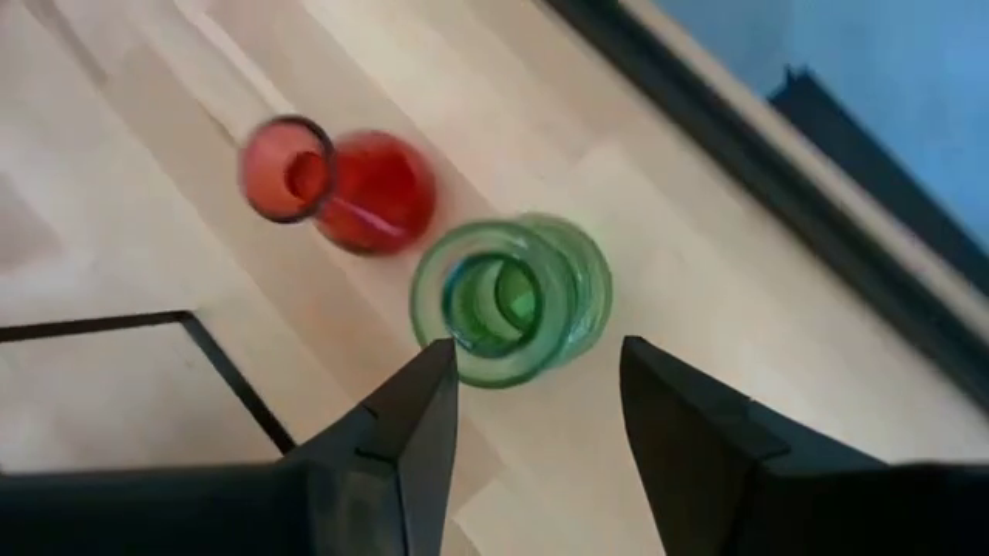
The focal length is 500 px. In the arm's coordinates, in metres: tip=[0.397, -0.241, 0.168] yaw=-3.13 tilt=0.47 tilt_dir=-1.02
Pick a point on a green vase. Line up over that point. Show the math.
Green vase: pixel (533, 329)
Spot straight below the gripper: (564, 341)
Gap right in the picture ≈ -0.010 m
Gap up in the picture ≈ 0.003 m
Picture right, in the arm's axes = (cos(yaw), sin(yaw)) = (cos(-3.13), sin(-3.13)) = (-1.000, -0.012)
Picture up, in the arm's axes = (-sin(yaw), cos(yaw)) = (0.012, -1.000)
Move = gap right × picture right + gap up × picture up = -0.010 × (-1.000, -0.012) + 0.003 × (0.012, -1.000) = (0.010, -0.003) m
Goal = tip + move = (0.397, -0.241) + (0.010, -0.003) = (0.407, -0.244) m
Distance to move = √(0.010² + (-0.003)²) = 0.010 m
Lined up already (within 0.02 m)? 0.010 < 0.02, so yes
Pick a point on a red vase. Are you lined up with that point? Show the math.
Red vase: pixel (325, 170)
Spot straight below the gripper: (564, 341)
Gap right in the picture ≈ -0.100 m
Gap up in the picture ≈ 0.064 m
Picture right, in the arm's axes = (cos(yaw), sin(yaw)) = (cos(-3.13), sin(-3.13)) = (-1.000, -0.012)
Picture up, in the arm's axes = (-sin(yaw), cos(yaw)) = (0.012, -1.000)
Move = gap right × picture right + gap up × picture up = -0.100 × (-1.000, -0.012) + 0.064 × (0.012, -1.000) = (0.101, -0.063) m
Goal = tip + move = (0.397, -0.241) + (0.101, -0.063) = (0.498, -0.304) m
Distance to move = √(0.101² + (-0.063)²) = 0.119 m
Lined up (within 0.02 m)? 0.119 ≥ 0.02, so no
